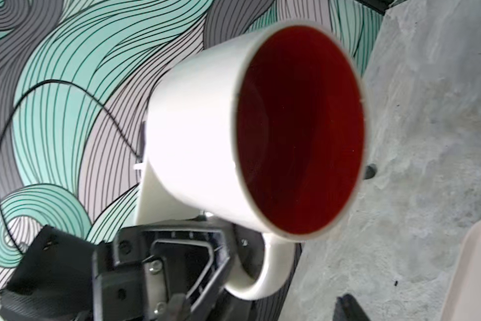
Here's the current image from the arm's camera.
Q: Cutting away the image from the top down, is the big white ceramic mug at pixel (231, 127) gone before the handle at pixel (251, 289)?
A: Yes
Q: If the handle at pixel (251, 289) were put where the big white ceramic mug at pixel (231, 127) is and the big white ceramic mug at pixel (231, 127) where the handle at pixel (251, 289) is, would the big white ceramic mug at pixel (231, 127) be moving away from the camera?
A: Yes
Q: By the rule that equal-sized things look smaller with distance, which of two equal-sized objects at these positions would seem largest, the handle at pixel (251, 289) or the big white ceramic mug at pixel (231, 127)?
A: The big white ceramic mug
